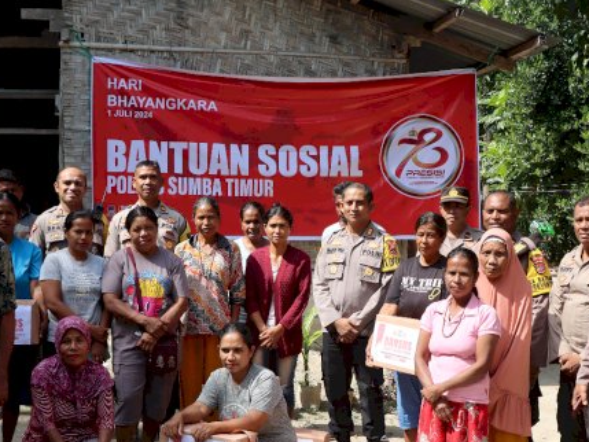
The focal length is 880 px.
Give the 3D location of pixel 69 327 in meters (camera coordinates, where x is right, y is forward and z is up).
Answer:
(-1.21, 4.77, -0.57)

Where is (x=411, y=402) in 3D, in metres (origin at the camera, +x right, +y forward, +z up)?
(0.72, 5.41, -1.13)

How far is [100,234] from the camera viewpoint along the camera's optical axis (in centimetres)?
607

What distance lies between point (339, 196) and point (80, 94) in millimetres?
3173

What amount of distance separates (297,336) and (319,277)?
44 cm

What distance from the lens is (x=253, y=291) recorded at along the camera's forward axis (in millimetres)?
6032

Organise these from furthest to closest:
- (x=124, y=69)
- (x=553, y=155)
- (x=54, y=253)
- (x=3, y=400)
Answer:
(x=553, y=155) → (x=124, y=69) → (x=54, y=253) → (x=3, y=400)

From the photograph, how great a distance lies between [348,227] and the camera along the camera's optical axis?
5957 mm

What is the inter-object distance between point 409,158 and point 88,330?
4434mm

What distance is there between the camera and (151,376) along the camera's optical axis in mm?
5526

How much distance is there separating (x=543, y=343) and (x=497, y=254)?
832mm

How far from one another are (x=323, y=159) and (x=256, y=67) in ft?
3.57

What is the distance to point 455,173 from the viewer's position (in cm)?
864

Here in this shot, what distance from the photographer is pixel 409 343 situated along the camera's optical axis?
16.2 feet

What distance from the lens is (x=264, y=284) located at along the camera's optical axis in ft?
19.8

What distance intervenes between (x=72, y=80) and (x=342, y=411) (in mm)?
4094

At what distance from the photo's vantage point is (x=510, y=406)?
468 centimetres

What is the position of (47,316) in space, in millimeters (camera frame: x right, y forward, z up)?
(-1569, 5630, -607)

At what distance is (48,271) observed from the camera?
546 centimetres

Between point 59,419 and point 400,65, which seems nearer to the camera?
point 59,419

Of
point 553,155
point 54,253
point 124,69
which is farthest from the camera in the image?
point 553,155

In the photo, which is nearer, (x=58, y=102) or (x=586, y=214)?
(x=586, y=214)
